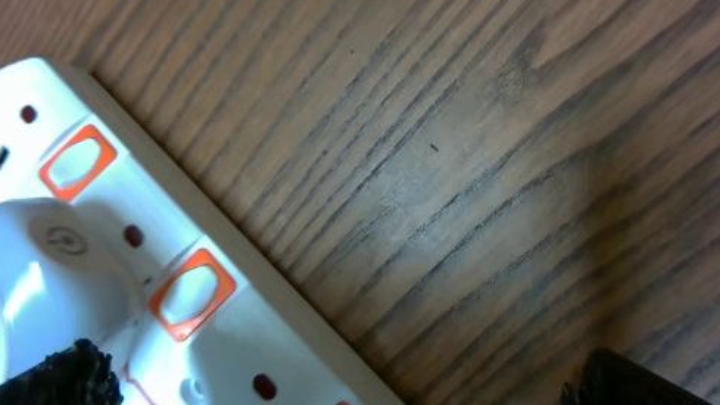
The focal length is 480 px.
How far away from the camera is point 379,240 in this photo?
13.3 centimetres

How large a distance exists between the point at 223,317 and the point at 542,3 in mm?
114

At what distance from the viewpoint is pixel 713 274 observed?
0.11m

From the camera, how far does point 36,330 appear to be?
0.10 meters

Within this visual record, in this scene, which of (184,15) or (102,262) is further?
(184,15)

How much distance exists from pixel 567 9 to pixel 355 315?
0.10m

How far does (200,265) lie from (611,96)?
4.41 inches

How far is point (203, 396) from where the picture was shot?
0.398ft

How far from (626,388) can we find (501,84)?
0.07 m

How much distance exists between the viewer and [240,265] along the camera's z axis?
5.09 inches

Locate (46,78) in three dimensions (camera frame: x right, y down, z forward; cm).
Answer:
(-9.8, -3.9, 14.5)

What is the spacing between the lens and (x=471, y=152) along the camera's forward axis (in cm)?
12.5

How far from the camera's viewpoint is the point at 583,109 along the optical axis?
4.60 inches

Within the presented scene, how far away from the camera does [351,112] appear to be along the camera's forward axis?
5.33 inches

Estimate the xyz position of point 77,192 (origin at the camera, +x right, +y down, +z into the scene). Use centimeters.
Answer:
(-8.1, -0.3, 13.5)

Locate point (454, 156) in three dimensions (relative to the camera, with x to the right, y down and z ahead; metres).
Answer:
(0.025, -0.012, 0.127)

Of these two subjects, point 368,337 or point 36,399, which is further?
point 368,337

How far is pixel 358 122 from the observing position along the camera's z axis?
0.442 ft

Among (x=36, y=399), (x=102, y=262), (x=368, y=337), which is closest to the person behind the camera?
(x=36, y=399)

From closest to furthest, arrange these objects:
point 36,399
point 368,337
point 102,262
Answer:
1. point 36,399
2. point 102,262
3. point 368,337

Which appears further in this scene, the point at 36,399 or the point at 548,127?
the point at 548,127

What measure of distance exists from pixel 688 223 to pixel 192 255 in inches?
4.82

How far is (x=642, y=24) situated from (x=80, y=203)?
154 millimetres
